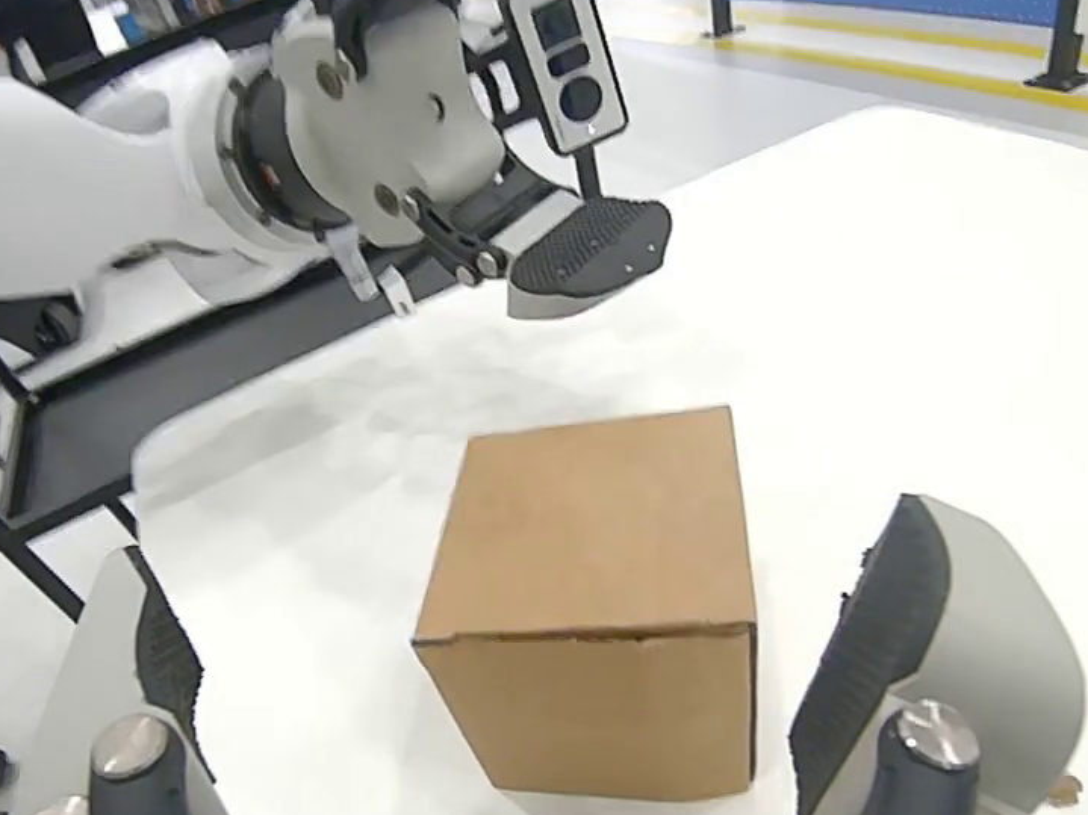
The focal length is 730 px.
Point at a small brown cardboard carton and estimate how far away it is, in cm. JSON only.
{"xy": [587, 604], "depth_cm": 16.9}
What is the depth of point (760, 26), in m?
2.72
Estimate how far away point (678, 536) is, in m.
0.18
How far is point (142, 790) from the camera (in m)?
0.07
